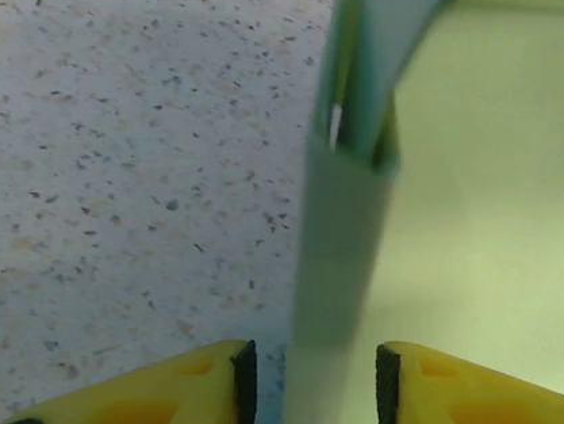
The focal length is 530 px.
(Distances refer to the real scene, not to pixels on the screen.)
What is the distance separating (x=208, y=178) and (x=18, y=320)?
0.199 feet

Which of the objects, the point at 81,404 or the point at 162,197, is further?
the point at 162,197

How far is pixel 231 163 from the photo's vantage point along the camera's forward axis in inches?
6.27

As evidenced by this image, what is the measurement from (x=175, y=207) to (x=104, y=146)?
1.11 inches

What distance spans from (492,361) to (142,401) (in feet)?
0.256

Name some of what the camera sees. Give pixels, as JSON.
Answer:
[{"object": "raised folded wall", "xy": [342, 244]}]

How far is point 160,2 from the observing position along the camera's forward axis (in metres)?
0.182

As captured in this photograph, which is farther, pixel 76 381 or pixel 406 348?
pixel 76 381

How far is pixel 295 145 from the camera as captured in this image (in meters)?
0.166

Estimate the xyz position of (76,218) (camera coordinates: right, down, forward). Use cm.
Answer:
(-5.5, 0.2, 14.4)

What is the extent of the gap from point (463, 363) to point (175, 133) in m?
0.111

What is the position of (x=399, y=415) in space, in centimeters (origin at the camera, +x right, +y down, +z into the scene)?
(1.7, 2.9, 7.6)

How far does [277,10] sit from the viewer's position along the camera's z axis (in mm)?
190

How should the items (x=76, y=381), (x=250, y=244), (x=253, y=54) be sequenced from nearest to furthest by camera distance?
(x=76, y=381) → (x=250, y=244) → (x=253, y=54)

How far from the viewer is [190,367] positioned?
8.1 centimetres

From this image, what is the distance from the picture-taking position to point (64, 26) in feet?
0.557

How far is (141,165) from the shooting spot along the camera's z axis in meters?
0.154

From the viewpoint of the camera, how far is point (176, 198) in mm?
151
